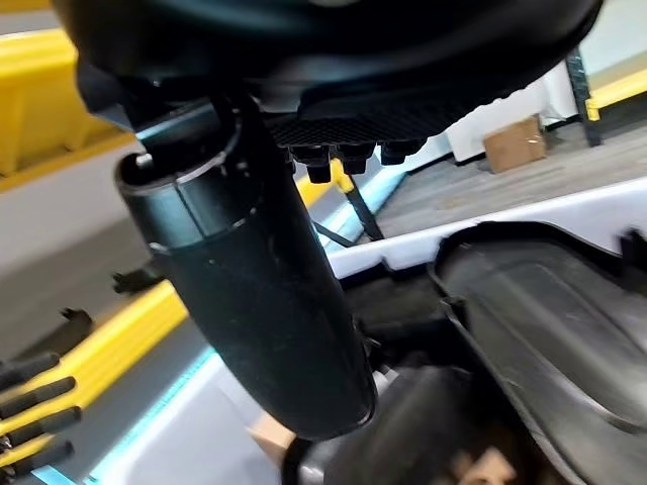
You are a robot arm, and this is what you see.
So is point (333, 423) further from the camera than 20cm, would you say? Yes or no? No.
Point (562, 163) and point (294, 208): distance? 177.4cm.
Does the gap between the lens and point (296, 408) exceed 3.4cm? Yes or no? Yes.
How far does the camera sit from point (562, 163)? 139.7cm.
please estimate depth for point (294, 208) 6.6cm.
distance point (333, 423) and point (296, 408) 1.5cm.
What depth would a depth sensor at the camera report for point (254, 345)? 6.9cm.
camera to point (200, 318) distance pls 6.6cm.
